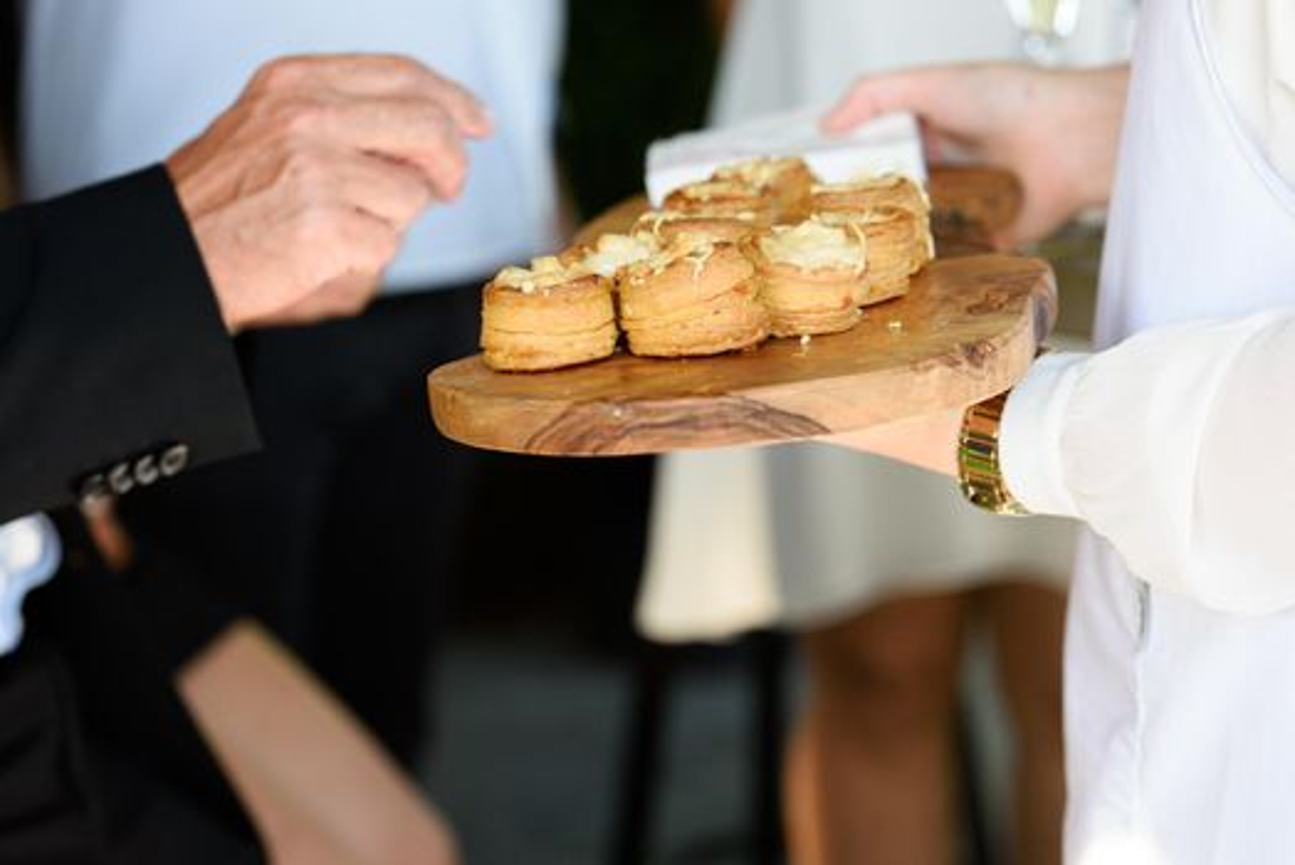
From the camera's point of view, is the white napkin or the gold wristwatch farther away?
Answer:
The white napkin
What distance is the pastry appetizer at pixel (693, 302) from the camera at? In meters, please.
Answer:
1.45m
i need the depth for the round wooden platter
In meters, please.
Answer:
1.40m
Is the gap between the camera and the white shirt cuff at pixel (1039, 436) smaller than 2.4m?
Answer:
Yes
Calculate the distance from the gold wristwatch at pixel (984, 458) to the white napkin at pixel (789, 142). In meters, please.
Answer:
0.36m
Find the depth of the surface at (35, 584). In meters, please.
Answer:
1.84m
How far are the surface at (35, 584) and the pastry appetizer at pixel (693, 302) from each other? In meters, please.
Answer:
0.54m
